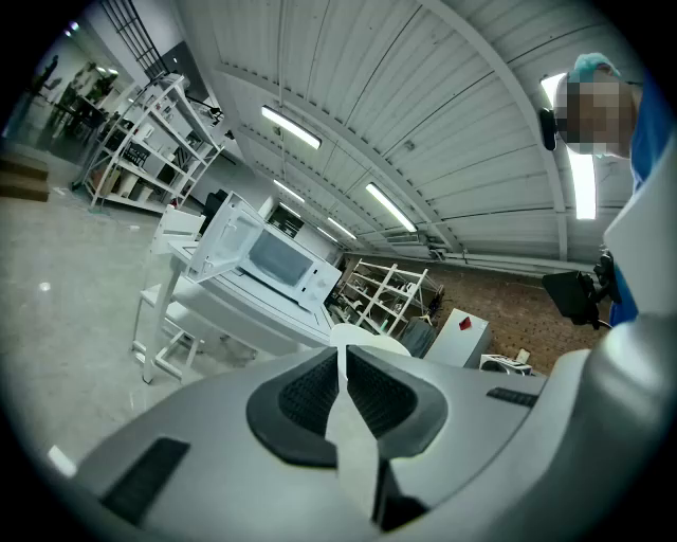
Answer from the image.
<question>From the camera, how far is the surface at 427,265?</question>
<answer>337.0 cm</answer>
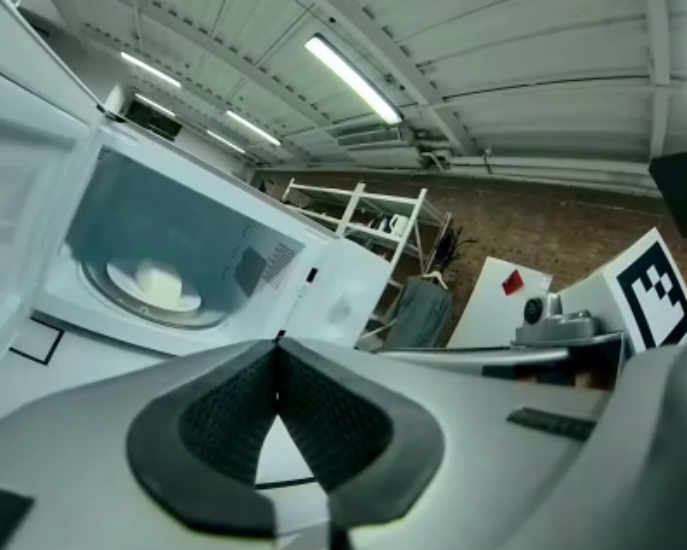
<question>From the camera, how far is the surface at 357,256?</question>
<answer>36.8 cm</answer>
